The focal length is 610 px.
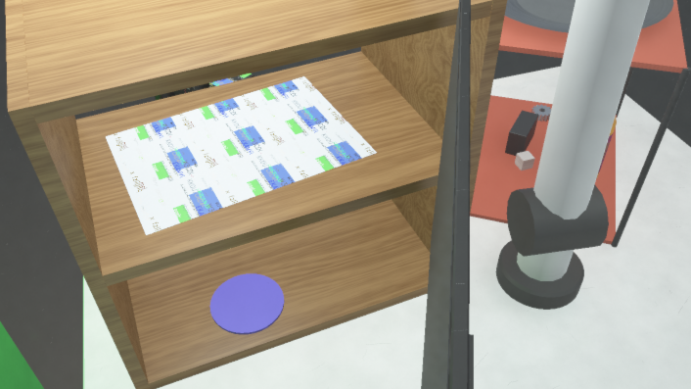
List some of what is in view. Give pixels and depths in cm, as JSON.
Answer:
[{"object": "block", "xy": [525, 161], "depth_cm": 107.3}, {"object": "box", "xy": [522, 132], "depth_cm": 108.8}, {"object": "coaster", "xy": [247, 304], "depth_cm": 85.6}]

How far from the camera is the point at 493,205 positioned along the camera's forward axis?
1.02 m

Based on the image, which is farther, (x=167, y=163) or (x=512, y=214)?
(x=512, y=214)

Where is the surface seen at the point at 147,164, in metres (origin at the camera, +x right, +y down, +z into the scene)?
(-0.251, -0.039, 0.763)

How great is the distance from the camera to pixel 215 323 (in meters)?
0.84

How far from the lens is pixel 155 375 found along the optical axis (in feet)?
2.55

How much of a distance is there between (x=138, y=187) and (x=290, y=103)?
0.25 m

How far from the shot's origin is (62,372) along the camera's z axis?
176.1cm

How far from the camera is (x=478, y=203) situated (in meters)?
1.02

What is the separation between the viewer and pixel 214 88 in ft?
2.92

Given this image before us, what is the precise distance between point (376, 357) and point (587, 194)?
33.9cm

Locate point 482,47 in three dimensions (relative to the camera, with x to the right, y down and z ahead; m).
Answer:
(0.142, -0.154, 0.651)

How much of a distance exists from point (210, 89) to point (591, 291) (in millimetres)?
622

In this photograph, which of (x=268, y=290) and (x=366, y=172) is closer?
(x=366, y=172)

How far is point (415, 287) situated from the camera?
88.2cm

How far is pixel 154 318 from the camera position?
0.84 meters

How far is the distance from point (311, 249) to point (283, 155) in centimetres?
21.5

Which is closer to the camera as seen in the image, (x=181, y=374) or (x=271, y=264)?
(x=181, y=374)
